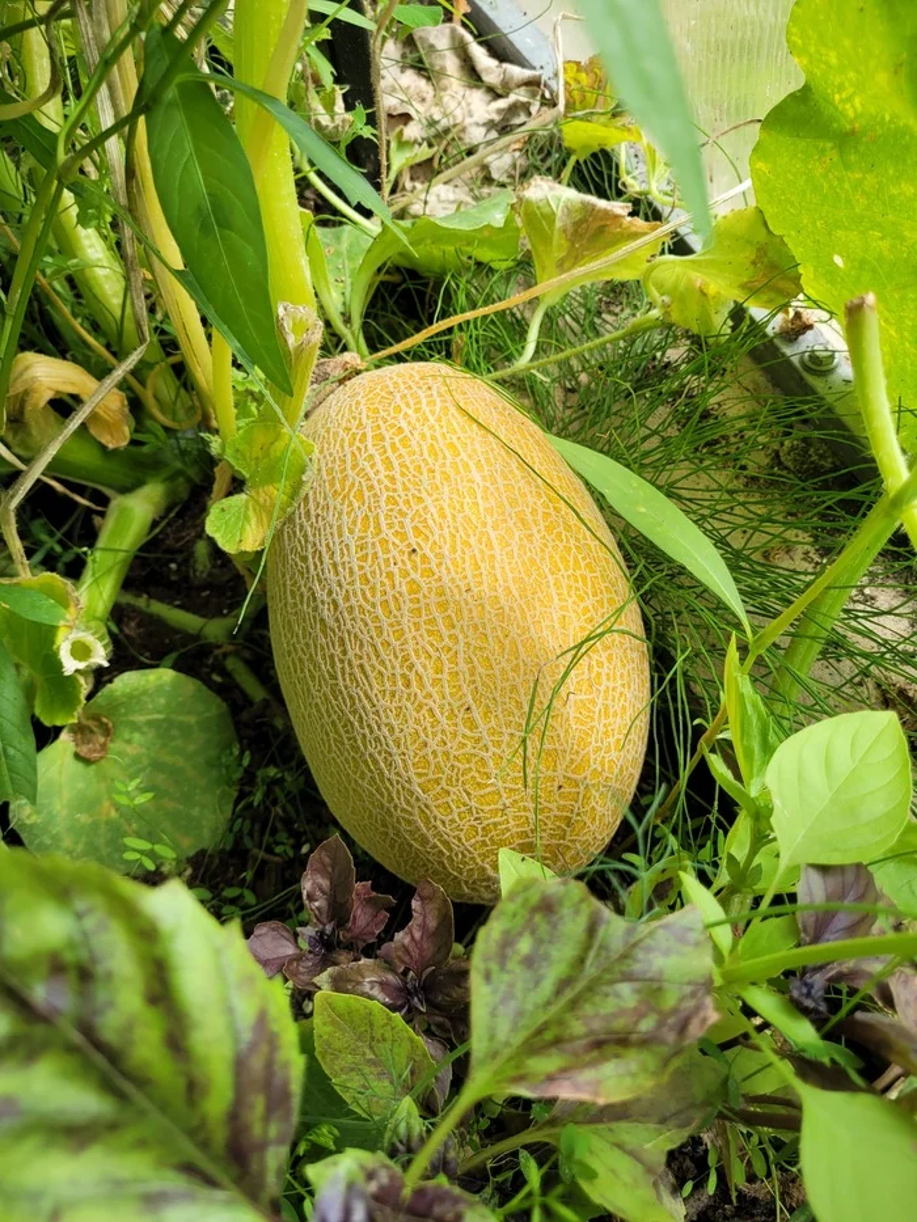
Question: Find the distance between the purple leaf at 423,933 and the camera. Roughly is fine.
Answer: ~46 centimeters

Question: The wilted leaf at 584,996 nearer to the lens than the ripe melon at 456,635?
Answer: yes

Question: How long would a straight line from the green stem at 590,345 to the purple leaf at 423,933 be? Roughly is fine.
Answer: ~35 centimeters

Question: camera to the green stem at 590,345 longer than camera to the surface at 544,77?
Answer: no

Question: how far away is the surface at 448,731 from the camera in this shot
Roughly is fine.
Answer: ~53 centimeters

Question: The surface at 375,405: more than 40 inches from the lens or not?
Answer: no

